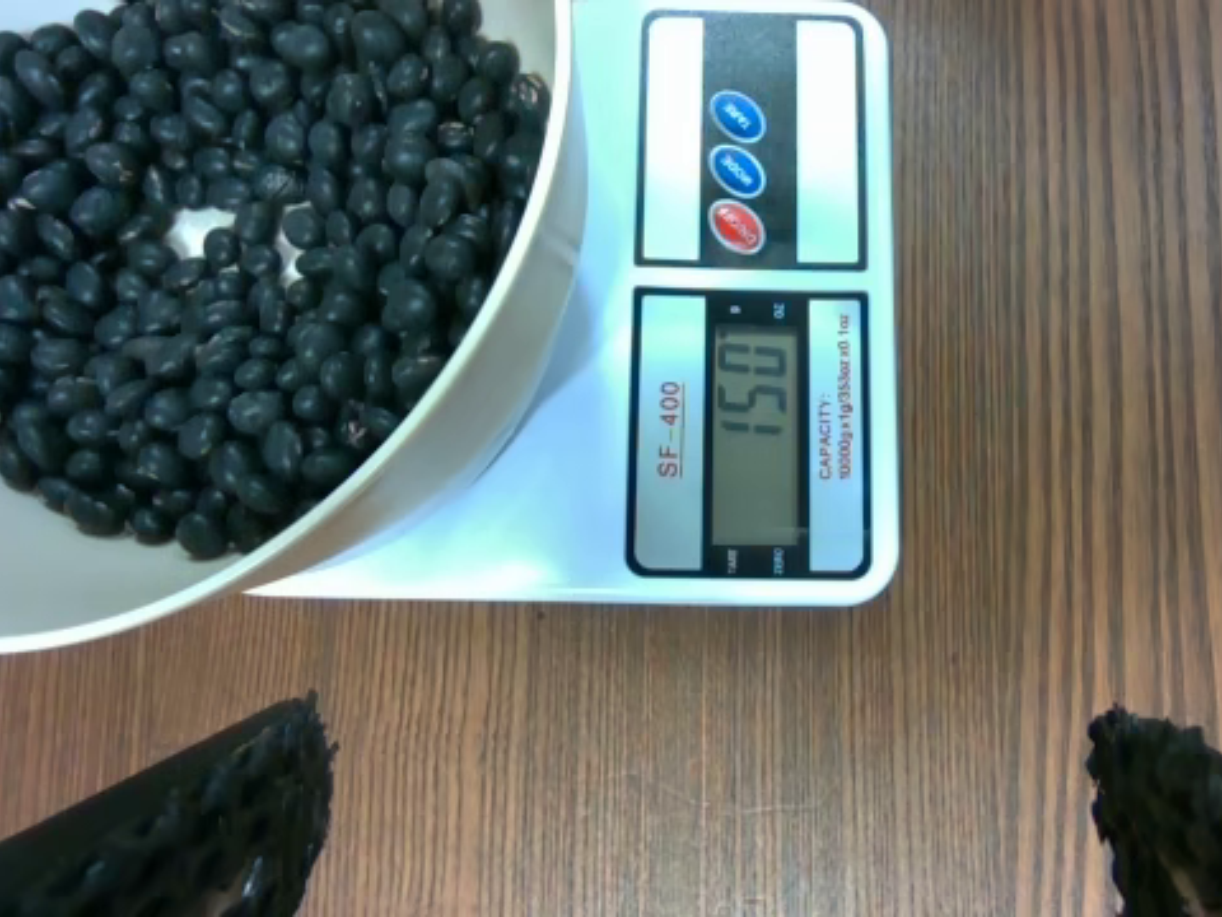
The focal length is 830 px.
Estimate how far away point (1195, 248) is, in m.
0.21
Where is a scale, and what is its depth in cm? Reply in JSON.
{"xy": [688, 485], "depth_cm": 19.0}
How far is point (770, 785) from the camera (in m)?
0.20
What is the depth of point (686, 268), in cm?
19.7
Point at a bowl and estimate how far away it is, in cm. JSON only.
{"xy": [26, 587], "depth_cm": 14.0}
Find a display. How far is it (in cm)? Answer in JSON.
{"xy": [757, 352], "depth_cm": 19.5}
